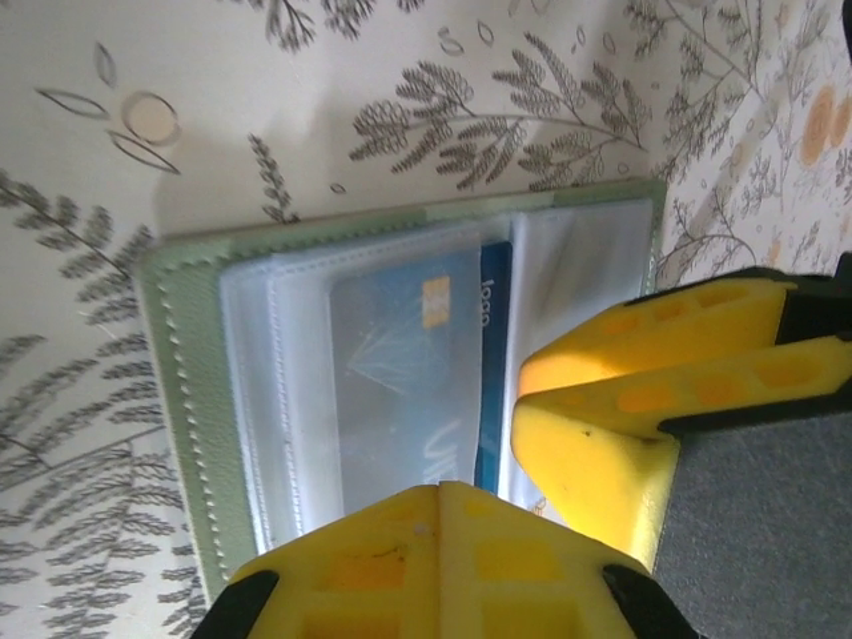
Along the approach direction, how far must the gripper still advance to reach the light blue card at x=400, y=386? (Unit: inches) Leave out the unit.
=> 1.2
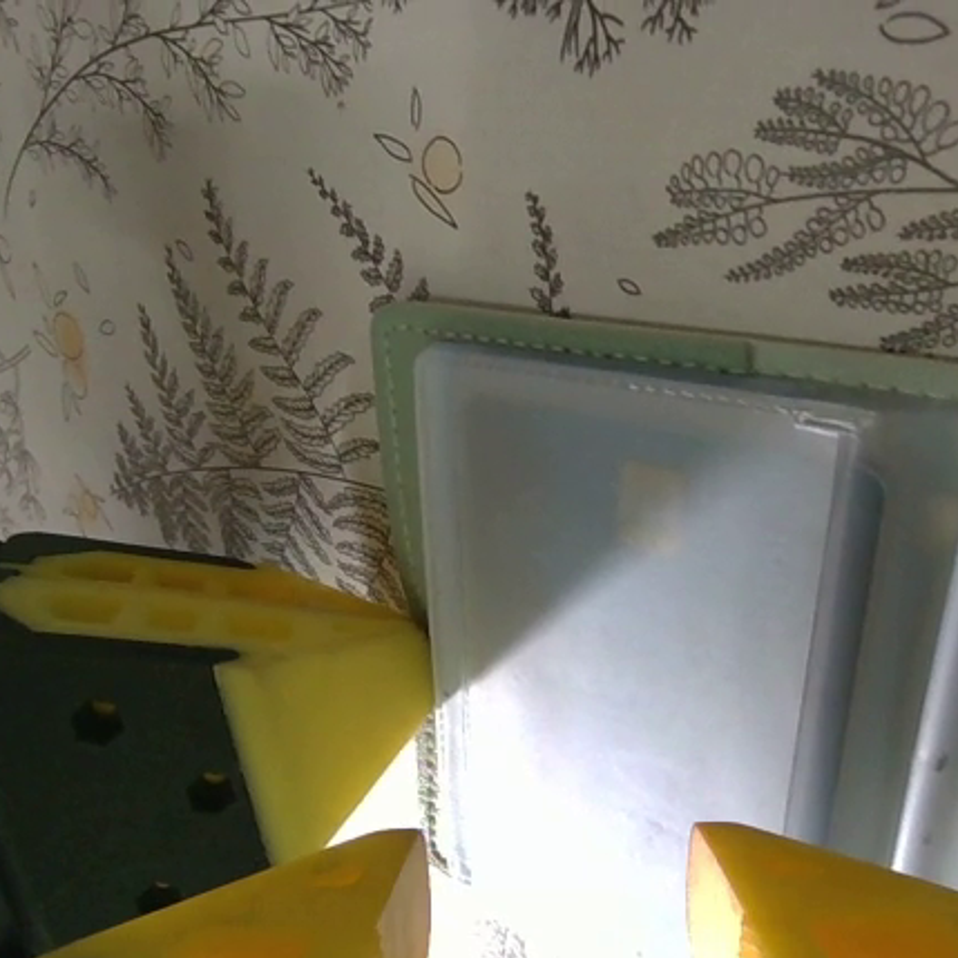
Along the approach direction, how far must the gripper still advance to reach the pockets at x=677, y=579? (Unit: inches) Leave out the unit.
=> 1.2
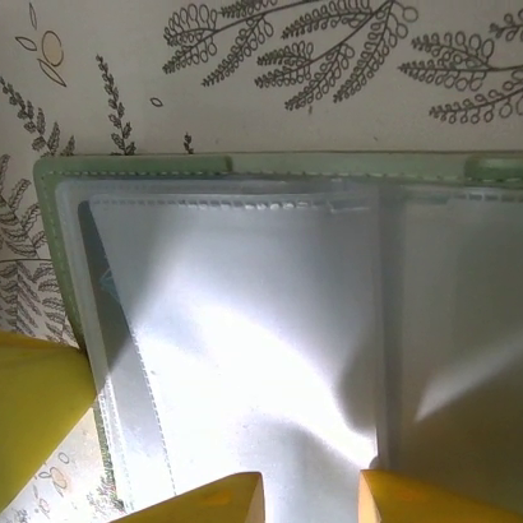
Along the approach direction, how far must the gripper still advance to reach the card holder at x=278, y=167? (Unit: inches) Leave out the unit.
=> 0.9
